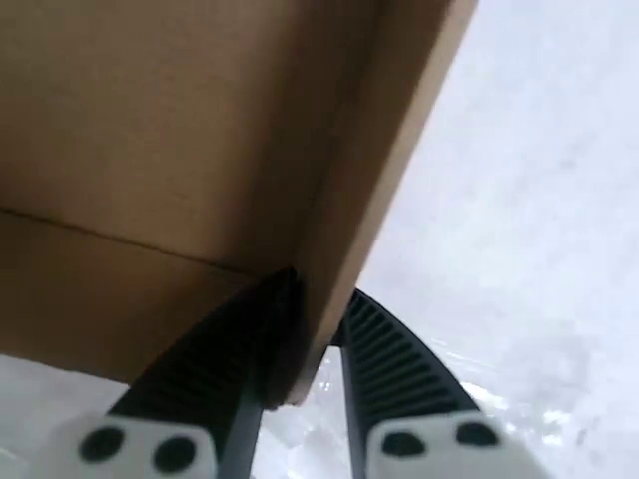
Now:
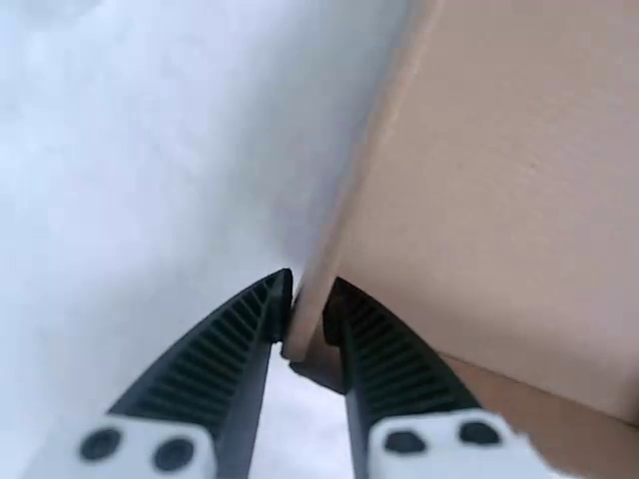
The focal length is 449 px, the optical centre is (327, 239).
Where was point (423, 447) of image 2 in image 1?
on the gripper
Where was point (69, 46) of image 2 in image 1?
out of view
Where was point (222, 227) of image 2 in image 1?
out of view
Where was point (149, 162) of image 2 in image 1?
out of view
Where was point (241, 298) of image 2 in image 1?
on the gripper
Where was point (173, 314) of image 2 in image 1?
out of view
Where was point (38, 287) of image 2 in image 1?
out of view
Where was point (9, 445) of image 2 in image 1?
out of view
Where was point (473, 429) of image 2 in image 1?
on the gripper
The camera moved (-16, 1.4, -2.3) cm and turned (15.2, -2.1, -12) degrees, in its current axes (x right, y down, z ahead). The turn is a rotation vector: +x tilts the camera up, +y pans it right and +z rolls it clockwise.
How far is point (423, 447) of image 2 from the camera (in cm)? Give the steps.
In image 1: it moves with the camera, so can't triangulate
Depth by eye: about 7.6 cm
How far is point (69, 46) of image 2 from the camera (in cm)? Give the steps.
In image 1: out of view, so can't triangulate
Depth by eye: about 17.7 cm
